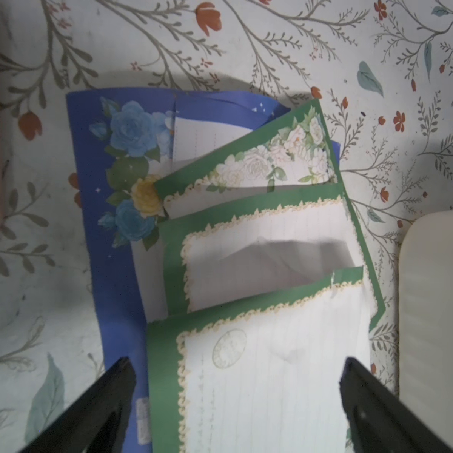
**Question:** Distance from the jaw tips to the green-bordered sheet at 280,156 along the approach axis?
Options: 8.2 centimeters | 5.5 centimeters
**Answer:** 8.2 centimeters

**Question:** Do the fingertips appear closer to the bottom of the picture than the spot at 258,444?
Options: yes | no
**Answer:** no

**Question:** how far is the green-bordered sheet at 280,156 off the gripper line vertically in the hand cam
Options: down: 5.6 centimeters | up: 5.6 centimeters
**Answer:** up: 5.6 centimeters

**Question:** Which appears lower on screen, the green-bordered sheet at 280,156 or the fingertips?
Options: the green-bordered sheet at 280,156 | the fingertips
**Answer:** the fingertips

